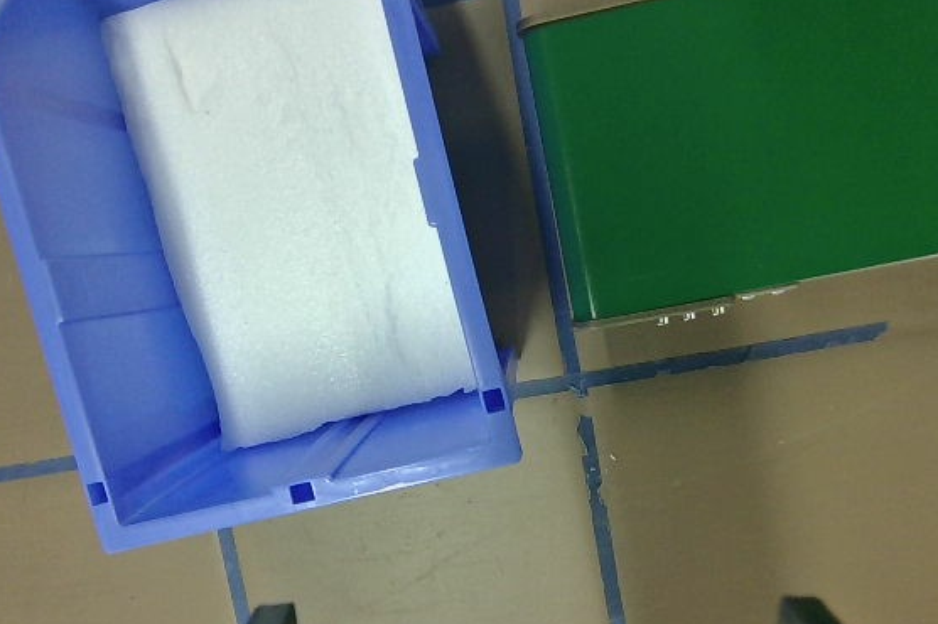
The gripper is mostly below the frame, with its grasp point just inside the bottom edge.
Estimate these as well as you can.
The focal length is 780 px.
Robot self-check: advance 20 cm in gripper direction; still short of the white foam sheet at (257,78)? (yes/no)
Yes.
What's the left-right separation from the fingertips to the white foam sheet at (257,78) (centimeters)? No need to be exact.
13 cm to the left.
